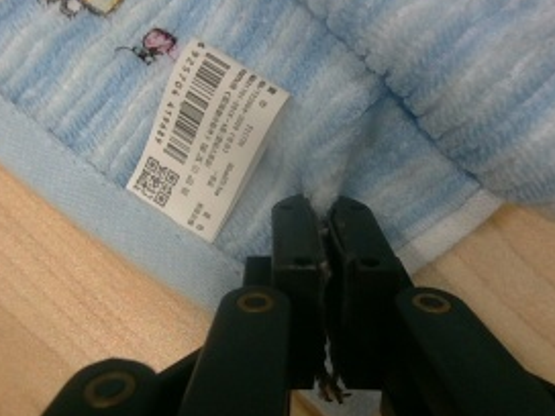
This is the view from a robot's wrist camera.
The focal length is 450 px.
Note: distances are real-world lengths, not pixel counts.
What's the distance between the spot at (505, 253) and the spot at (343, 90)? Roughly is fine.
6 centimetres
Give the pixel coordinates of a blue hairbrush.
not in this picture
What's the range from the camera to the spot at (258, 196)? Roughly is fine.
10 centimetres
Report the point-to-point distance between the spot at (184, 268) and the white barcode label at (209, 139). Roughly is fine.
3 centimetres
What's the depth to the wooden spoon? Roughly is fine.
not in frame
